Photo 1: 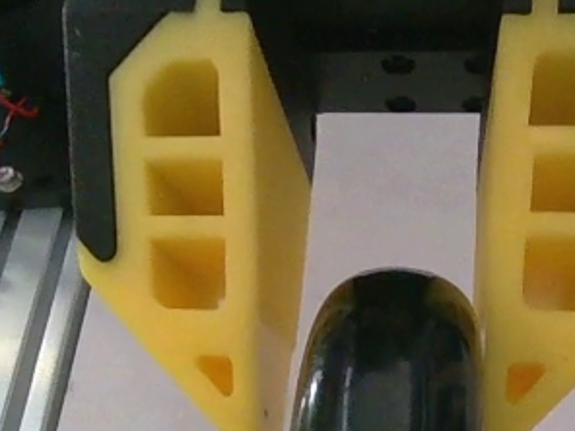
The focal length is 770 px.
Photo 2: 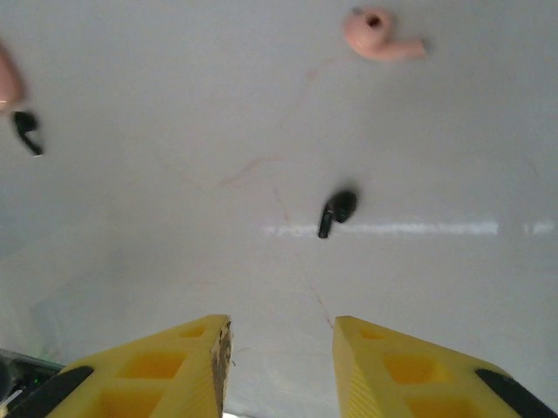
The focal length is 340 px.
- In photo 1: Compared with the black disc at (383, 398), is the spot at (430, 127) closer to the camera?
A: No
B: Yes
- A: No
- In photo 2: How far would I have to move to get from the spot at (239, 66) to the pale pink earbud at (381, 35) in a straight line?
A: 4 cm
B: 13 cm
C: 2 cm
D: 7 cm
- D: 7 cm
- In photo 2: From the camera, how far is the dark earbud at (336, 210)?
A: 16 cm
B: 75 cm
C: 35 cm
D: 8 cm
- A: 16 cm
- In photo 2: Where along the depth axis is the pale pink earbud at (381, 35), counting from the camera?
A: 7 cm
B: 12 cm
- B: 12 cm
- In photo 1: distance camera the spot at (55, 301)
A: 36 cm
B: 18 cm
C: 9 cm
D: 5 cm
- A: 36 cm
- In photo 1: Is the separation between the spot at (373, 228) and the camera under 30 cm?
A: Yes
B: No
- B: No
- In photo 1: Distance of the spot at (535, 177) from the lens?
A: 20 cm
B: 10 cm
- B: 10 cm
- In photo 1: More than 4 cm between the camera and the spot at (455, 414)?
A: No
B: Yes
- B: Yes
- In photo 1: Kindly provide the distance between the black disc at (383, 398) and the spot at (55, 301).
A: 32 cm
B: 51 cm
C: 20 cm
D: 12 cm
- A: 32 cm
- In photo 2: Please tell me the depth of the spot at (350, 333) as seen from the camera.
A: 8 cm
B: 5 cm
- A: 8 cm
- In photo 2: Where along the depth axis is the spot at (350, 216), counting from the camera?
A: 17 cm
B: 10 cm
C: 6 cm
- A: 17 cm
